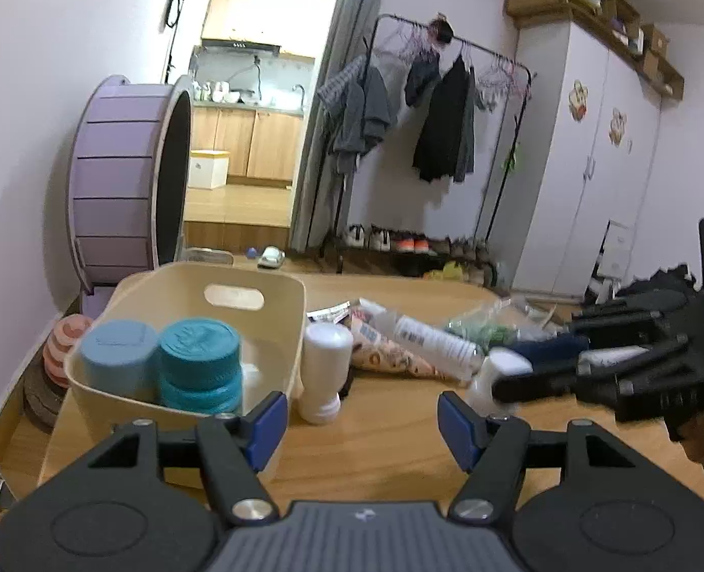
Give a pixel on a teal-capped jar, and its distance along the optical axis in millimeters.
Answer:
(199,366), 165 millimeters

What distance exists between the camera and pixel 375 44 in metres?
1.766

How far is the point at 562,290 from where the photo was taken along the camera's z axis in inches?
90.02

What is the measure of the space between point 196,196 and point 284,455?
9.195 feet

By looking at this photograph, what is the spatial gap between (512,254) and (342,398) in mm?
2102

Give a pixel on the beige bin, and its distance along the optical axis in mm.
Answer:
[286,315], 333 mm

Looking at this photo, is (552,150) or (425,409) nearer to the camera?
(425,409)

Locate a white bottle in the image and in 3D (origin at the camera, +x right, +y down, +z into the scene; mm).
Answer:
[325, 370], at (-18, 56, 249)

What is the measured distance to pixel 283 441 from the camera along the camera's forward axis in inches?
9.65

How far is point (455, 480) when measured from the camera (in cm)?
23.2

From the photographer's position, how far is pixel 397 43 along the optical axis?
1.776 metres

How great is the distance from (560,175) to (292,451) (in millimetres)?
2255

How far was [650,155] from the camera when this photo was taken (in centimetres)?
205.1

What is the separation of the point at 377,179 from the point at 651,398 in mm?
2147

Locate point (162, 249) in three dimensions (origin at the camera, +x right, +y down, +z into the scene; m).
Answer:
(-0.835, -0.171, 1.520)

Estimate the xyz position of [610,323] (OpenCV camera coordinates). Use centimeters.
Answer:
(15.7, 2.0, 19.0)

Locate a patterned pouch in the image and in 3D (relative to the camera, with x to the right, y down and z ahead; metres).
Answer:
(393, 352), at (0.037, 0.059, 0.333)

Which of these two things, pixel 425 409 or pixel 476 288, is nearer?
pixel 425 409

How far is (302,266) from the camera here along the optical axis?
2086 mm

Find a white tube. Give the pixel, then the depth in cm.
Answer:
[433,339], 35.5 cm

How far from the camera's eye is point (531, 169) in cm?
199.0

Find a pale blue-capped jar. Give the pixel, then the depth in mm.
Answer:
(115, 358), 167 mm

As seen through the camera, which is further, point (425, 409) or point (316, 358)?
point (425, 409)
